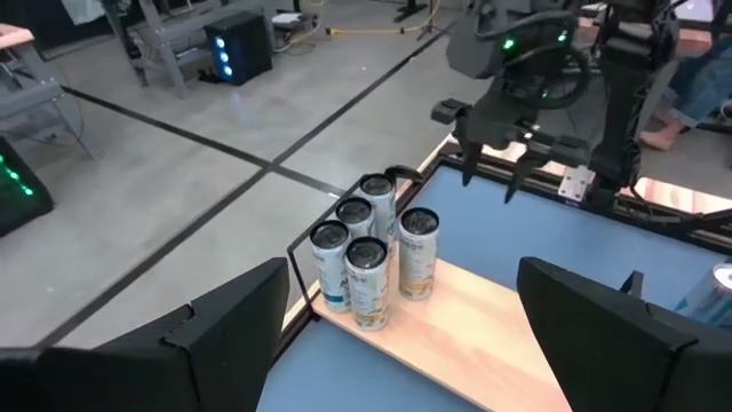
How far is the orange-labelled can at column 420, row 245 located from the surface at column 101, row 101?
362.8 cm

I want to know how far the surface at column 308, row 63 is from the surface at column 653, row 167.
288.6 cm

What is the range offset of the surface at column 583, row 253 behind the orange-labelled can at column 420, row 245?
20.8 cm

